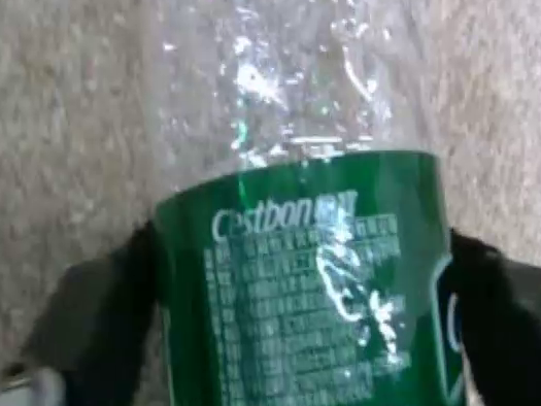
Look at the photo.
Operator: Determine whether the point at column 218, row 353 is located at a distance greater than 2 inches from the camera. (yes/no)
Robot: yes
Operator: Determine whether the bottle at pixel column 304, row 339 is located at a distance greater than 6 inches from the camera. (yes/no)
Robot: no
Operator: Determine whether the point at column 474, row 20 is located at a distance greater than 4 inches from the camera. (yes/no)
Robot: yes
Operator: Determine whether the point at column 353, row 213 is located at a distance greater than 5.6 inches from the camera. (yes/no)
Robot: no
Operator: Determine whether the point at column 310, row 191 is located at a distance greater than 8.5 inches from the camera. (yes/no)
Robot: no
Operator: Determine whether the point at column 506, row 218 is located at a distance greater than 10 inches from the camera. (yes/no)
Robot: no
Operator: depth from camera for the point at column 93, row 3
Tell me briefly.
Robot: That's 5.0 inches.
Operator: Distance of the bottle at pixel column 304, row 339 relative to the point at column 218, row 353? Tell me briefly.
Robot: About 0.7 inches, straight-line.
